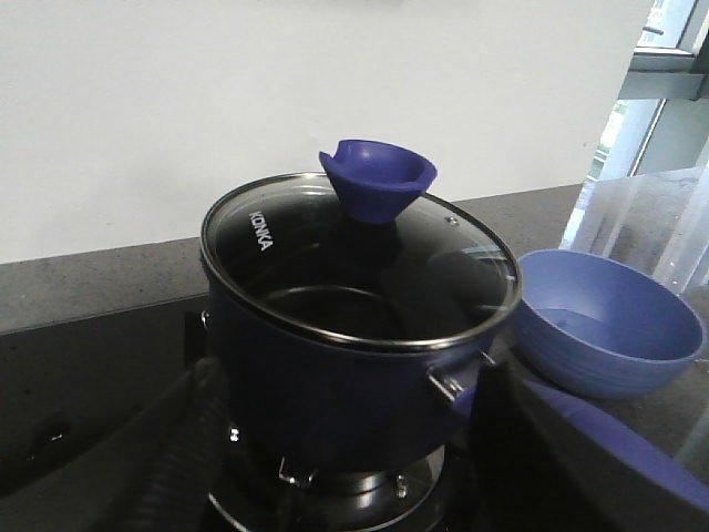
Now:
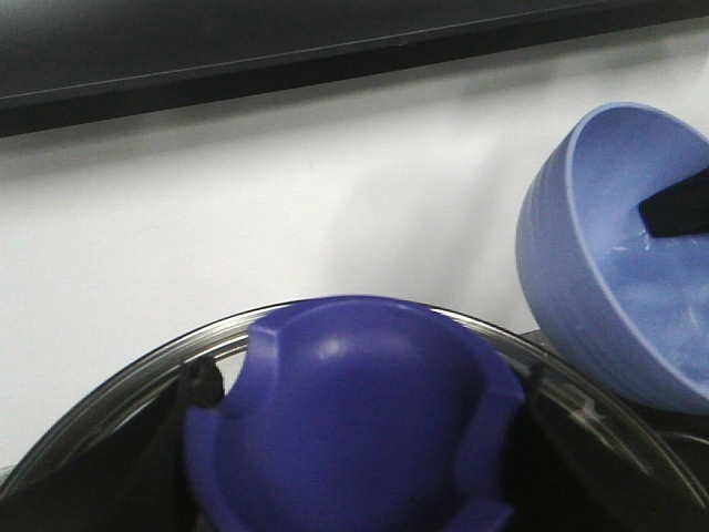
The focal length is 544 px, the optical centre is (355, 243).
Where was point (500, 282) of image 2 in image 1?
[211, 167]
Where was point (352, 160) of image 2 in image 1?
out of view
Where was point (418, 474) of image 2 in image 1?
moved
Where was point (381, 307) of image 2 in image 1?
moved
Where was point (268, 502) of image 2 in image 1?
moved
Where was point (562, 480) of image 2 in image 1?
on the gripper
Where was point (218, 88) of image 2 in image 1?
out of view
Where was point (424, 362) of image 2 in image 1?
moved
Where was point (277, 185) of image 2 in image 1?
out of view
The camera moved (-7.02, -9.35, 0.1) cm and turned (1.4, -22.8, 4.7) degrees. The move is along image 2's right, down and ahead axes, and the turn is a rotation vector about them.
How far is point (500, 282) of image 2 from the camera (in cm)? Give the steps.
In image 1: (211, 167)
Lens distortion: small
With the camera's turn undone = (211, 167) rotated by (-1.4, 22.8, -4.7) degrees = (426, 185)
Parallax in y = 185 − 282 = -97 px
Pixels from centre = 185 − 243 = -58 px
Depth = (focal length × move down − pixels from centre × move ahead) / parallax = (544 × (-9.35) − (-58) × 0.1) / (-97) = (-5086.4 − (-5.8)) / (-97) = -5080.6 / (-97) = 52.4 cm
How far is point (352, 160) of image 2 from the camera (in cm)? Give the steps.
In image 1: out of view, so can't triangulate
Estimated depth ≈ 43.7 cm
